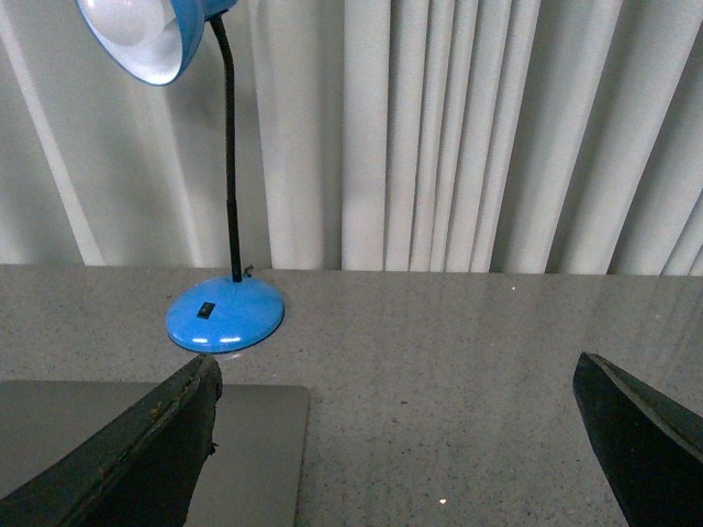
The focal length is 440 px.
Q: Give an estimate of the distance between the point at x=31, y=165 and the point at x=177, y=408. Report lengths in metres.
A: 0.659 m
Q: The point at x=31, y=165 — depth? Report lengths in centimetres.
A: 57.8 cm
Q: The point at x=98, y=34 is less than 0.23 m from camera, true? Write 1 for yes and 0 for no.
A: 0
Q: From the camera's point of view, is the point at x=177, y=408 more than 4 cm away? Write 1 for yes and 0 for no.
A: 1
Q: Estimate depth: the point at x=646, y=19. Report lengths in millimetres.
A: 470 mm
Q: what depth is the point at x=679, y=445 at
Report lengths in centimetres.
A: 7.2 cm
